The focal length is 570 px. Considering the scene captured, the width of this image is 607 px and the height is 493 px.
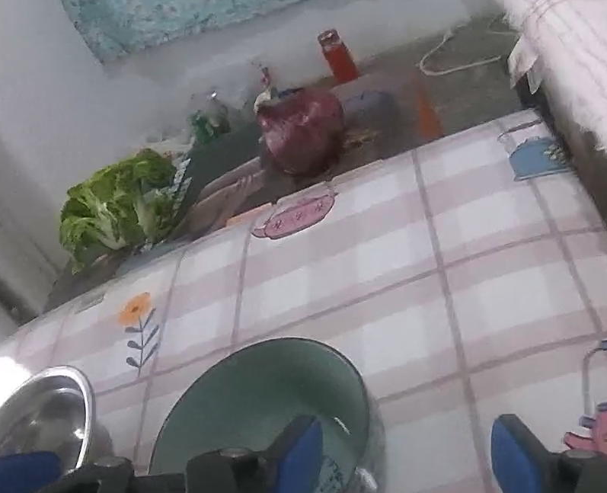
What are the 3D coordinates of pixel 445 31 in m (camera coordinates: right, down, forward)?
(0.464, -0.753, 1.833)

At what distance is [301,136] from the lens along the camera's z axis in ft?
1.810

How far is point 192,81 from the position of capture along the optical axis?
2.051 m

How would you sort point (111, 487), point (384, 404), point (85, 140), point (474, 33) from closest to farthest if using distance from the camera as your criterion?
point (111, 487)
point (384, 404)
point (474, 33)
point (85, 140)

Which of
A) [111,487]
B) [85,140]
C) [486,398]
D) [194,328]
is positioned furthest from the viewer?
[85,140]

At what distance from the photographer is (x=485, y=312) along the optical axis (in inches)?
11.12

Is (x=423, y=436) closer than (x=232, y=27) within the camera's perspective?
Yes

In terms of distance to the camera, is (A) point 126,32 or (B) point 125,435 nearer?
(B) point 125,435

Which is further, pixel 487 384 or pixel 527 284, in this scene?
pixel 527 284

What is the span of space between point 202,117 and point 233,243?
155.0 centimetres

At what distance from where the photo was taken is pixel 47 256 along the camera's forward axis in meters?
1.849

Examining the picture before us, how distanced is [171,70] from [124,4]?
0.316 m

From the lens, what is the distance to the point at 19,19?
67.54 inches

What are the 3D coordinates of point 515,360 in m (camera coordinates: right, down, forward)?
(0.099, 0.053, 0.251)

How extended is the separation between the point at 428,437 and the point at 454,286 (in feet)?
0.310

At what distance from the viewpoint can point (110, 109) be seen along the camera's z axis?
2.060 metres

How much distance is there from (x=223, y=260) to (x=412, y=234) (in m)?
0.163

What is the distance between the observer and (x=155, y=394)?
1.212ft

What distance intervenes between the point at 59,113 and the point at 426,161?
1754 mm

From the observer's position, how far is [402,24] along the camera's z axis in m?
1.843

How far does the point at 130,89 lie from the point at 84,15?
13.93 inches

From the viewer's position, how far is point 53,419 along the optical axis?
36.9 centimetres

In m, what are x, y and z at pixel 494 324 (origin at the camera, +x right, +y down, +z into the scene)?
(0.096, 0.039, 0.273)
